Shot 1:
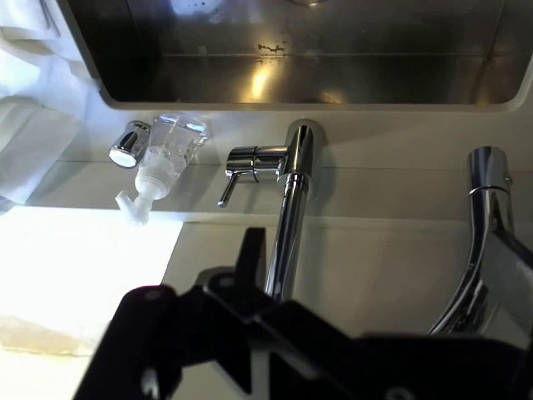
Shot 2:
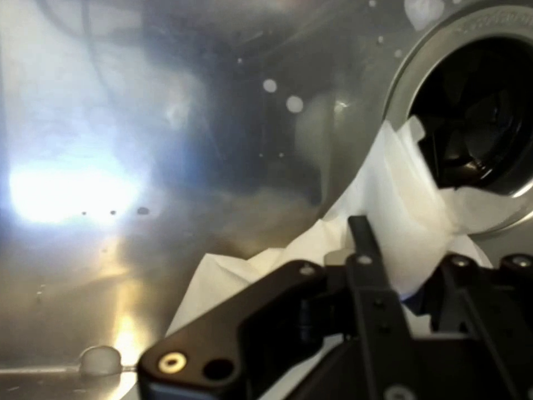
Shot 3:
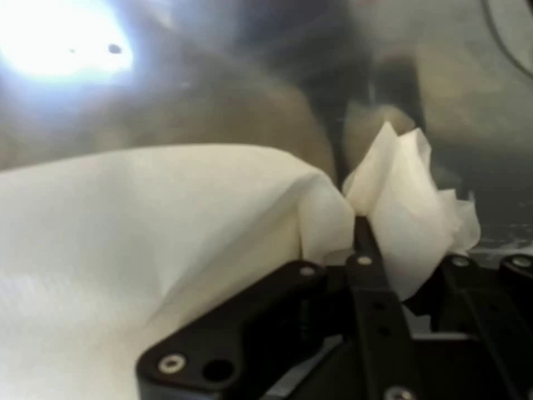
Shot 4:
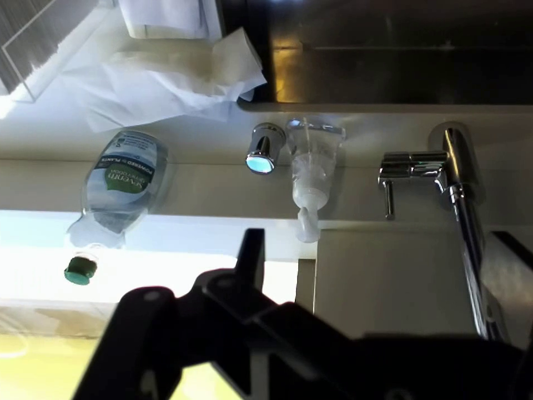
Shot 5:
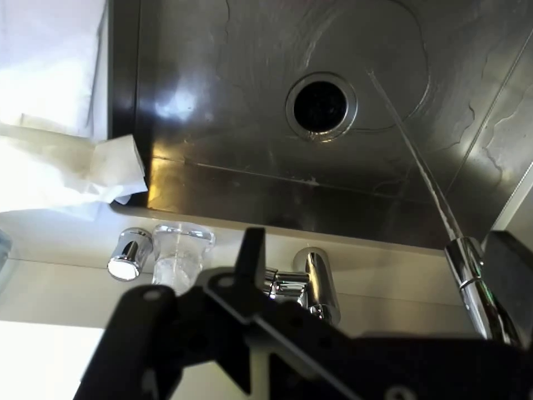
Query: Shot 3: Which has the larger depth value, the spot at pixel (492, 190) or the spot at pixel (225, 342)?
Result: Farther: the spot at pixel (492, 190)
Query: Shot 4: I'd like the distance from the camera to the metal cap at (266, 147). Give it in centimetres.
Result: Roughly 53.7 cm from the viewpoint.
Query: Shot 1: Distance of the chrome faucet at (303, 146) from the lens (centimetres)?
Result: Roughly 52.3 cm.
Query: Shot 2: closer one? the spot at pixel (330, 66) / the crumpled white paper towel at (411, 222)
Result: The nearer one is the crumpled white paper towel at (411, 222).
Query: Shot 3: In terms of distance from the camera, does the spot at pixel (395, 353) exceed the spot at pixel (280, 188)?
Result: No
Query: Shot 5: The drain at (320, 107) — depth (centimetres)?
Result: I'd estimate 65.7 cm.
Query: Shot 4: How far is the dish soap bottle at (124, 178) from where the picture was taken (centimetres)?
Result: About 54.3 cm.
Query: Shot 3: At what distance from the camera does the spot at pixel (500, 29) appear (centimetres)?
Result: Depth: 12.8 cm.
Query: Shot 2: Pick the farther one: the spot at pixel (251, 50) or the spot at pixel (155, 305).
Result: The spot at pixel (155, 305), it's more distant.
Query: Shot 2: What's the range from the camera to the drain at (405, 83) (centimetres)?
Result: It's 18.0 cm away.
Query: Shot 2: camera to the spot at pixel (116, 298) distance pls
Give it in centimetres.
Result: 19.7 cm from the camera.
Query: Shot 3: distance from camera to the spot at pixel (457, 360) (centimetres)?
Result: 8.5 cm.
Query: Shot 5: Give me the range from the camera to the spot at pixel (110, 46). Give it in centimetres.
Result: 43.5 cm.
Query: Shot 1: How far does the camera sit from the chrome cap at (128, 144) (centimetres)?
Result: Looks like 58.3 cm.
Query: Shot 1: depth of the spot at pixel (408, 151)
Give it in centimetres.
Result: Its depth is about 57.0 cm.
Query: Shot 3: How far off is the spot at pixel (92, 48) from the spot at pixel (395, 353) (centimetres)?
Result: The distance is about 12.0 cm.
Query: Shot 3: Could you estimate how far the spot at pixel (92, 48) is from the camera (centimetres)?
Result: It's roughly 12.9 cm from the lens.
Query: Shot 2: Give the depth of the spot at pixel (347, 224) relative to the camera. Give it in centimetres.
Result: 16.5 cm or so.
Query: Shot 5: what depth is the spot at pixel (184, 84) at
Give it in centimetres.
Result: 62.7 cm from the camera.
